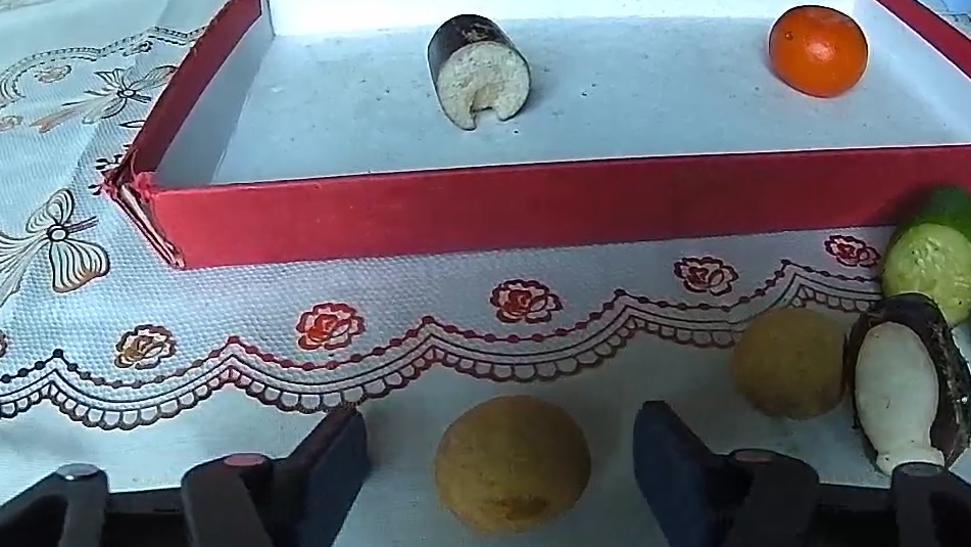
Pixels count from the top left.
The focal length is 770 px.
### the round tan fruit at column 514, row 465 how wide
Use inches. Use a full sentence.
The real width of the round tan fruit at column 514, row 465 is roughly 1.2 in.

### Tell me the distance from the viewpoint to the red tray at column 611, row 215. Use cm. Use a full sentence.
Looking through the camera, the red tray at column 611, row 215 is about 21.8 cm away.

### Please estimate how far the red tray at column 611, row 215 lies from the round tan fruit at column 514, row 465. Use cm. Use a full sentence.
The round tan fruit at column 514, row 465 lies at a distance from the red tray at column 611, row 215 of about 9.5 cm.

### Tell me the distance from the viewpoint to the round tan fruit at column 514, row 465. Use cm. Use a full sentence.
Relative to the camera, the round tan fruit at column 514, row 465 sits at a depth of 14.3 cm.

